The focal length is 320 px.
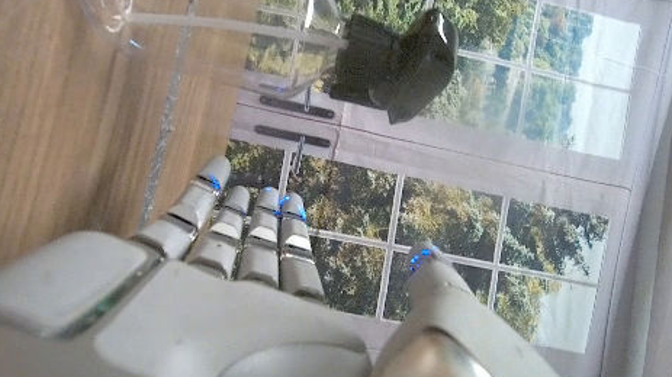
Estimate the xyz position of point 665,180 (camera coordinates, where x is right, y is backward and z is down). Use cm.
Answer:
(59.5, -64.2, -1.1)

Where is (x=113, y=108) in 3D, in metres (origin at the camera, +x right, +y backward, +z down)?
(-0.129, -0.181, -0.043)

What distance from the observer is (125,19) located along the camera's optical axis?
169 millimetres

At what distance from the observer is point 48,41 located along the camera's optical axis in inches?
4.98

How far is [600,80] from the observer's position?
0.635 meters

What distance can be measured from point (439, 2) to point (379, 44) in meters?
0.509

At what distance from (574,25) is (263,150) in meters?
0.590

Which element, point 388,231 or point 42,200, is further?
point 388,231

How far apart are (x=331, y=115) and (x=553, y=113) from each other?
40.0 centimetres

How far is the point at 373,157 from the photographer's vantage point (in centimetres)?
56.1

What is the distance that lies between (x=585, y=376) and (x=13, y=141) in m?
0.831

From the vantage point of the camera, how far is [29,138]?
0.125 metres

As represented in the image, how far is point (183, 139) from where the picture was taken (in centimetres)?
30.7

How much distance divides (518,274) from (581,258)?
0.397 ft

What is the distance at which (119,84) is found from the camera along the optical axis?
7.18 inches

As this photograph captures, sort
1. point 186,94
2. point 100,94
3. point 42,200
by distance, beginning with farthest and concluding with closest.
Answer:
point 186,94 > point 100,94 > point 42,200

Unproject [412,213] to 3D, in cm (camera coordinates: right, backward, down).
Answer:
(13.0, -57.0, 4.2)

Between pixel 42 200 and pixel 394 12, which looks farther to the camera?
pixel 394 12

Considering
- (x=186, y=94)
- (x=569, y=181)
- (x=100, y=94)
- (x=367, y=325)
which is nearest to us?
(x=100, y=94)

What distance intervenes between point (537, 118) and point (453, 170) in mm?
178

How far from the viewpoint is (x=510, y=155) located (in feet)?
1.979

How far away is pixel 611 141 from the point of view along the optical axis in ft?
2.079

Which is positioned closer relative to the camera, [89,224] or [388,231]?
[89,224]
